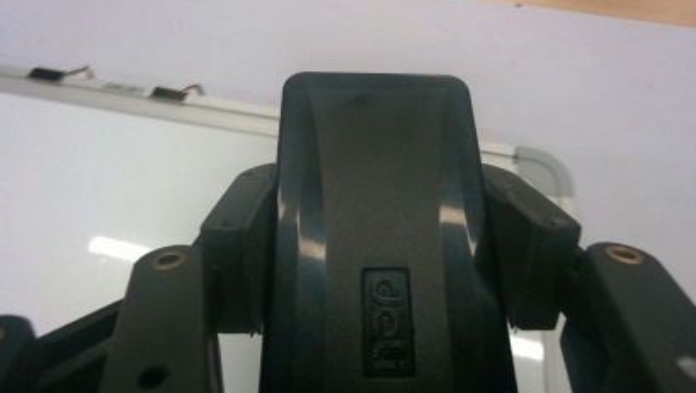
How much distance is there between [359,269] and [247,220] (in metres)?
0.023

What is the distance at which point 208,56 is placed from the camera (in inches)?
8.80

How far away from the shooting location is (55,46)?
22.4 centimetres

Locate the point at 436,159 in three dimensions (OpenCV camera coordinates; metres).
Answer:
(0.020, -0.008, 0.082)

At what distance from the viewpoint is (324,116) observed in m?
0.085

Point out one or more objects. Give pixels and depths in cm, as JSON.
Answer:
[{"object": "eraser", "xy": [373, 222], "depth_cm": 7.5}, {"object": "clips", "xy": [169, 92], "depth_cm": 19.1}]

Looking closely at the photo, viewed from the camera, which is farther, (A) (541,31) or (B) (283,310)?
(A) (541,31)

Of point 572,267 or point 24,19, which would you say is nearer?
point 572,267

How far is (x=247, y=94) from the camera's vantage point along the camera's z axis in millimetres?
209

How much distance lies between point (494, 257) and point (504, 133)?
0.143 meters

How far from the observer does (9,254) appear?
153mm

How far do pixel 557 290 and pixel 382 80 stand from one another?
5.9 cm

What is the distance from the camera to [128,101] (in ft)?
0.623

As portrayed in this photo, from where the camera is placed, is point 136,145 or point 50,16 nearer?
point 136,145

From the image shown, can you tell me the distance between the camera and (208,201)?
0.167 m

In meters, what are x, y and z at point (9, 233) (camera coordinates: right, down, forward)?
(-0.145, 0.016, 0.157)

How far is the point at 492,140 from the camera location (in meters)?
0.197
